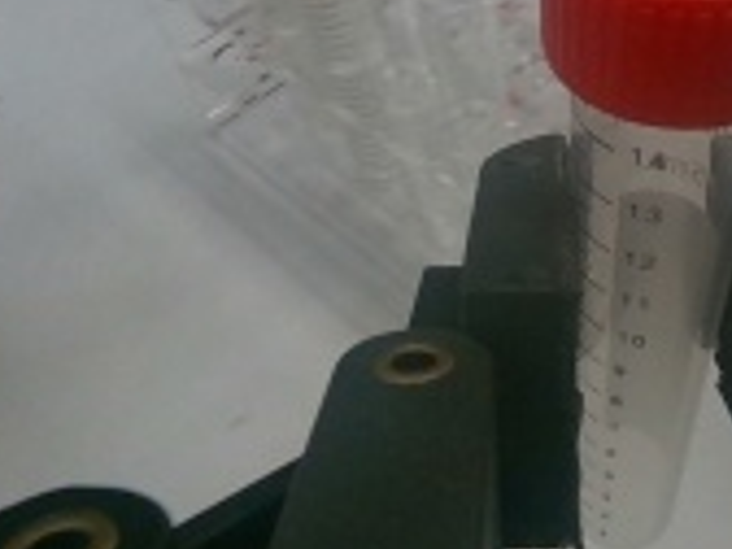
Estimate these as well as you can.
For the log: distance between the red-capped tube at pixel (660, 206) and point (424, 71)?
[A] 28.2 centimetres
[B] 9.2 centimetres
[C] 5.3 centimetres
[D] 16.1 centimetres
D
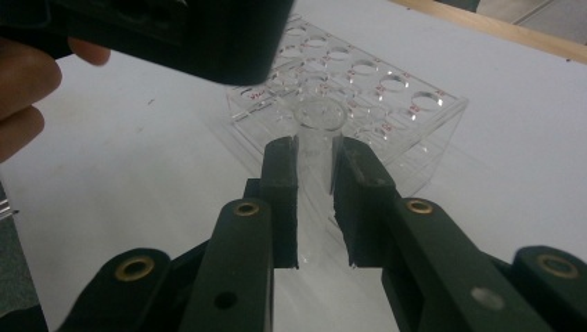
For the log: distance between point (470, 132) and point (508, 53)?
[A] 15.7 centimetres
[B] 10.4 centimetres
A
